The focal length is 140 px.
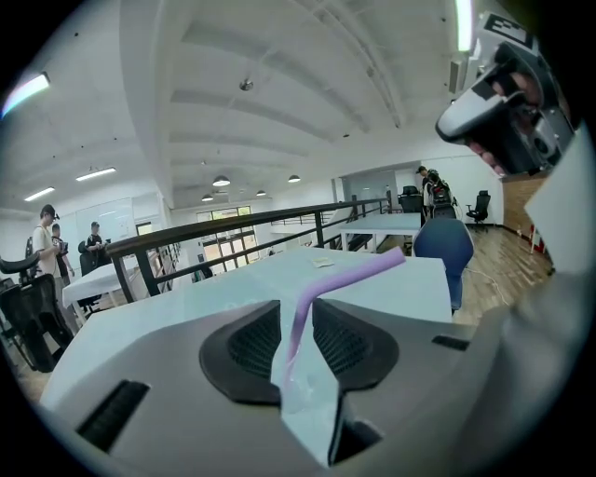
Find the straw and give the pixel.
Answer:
(354, 273)

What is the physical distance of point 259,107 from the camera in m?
2.528

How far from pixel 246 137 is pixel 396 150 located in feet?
15.838

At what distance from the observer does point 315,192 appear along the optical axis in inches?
242.91

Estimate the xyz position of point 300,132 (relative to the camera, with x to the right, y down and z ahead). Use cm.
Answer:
(11.9, -337.0, 400.0)

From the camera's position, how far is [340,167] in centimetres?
501.0

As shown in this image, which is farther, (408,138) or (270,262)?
(408,138)

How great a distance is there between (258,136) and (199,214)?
3879mm

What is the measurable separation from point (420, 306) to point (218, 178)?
428.3 cm

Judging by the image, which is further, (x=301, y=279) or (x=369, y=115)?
(x=369, y=115)

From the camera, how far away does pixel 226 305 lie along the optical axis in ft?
1.269

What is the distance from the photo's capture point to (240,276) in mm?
601

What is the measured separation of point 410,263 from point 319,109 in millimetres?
4174

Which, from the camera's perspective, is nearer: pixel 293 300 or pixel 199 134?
pixel 293 300

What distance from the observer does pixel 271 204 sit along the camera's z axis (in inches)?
265.48

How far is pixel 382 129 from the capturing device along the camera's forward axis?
3625 millimetres

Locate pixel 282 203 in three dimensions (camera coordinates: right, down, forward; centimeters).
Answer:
(-72.0, -163.1, 703.9)

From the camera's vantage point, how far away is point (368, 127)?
12.118ft
